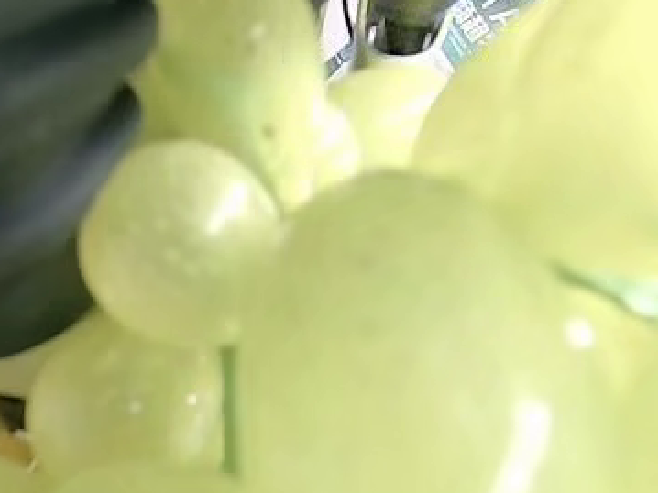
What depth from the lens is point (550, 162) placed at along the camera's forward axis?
82 mm

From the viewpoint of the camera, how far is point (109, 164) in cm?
7.4

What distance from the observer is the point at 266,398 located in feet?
0.263

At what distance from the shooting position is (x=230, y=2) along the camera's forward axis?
0.243 ft

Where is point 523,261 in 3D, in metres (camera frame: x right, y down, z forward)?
(0.023, 0.002, 0.077)

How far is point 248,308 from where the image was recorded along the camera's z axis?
8.0 centimetres

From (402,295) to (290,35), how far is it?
3.8 centimetres

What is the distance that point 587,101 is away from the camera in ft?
0.257

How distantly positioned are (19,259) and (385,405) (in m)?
0.050

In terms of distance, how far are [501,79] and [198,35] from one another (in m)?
0.040

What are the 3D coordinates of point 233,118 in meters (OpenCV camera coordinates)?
(-0.014, -0.018, 0.084)

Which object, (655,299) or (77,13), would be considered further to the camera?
(655,299)

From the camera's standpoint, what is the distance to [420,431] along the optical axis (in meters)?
0.072

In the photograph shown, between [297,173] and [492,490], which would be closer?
[492,490]

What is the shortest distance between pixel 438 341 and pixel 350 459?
1.9 cm

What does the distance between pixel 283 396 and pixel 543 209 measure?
0.136 feet

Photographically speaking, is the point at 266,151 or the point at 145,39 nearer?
the point at 145,39

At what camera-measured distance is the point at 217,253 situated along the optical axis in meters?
0.076

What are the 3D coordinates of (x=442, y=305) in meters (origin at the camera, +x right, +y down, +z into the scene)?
(0.013, 0.007, 0.073)

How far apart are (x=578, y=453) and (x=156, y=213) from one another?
5.8 cm

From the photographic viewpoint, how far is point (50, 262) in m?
0.073
